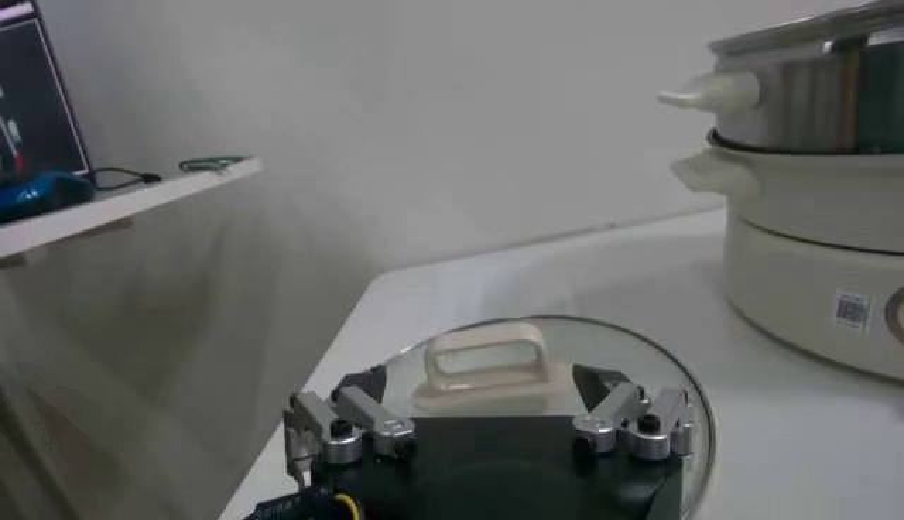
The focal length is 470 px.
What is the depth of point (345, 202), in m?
0.704
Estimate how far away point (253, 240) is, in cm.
74.0
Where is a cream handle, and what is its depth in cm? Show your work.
Position in the image: (490, 337)
Edge pixels: (426, 362), (545, 350)
Apparent size = √((545 − 426)² + (362 − 350)²) = 120 px
Actual size ≈ 8.4 cm
Distance from the camera = focal length × actual size / apparent size = 470 × 8.4 / 120 = 32.9 cm
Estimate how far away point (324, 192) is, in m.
0.702
